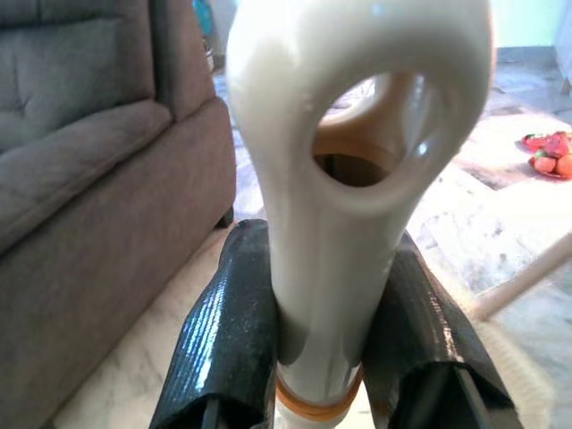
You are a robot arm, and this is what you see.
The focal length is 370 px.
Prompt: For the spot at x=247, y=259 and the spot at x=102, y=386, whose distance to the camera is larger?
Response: the spot at x=102, y=386

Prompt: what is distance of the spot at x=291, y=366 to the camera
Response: 7.8 cm

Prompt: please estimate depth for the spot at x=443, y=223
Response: 121.2 cm

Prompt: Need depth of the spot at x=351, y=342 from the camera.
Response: 7.0 cm

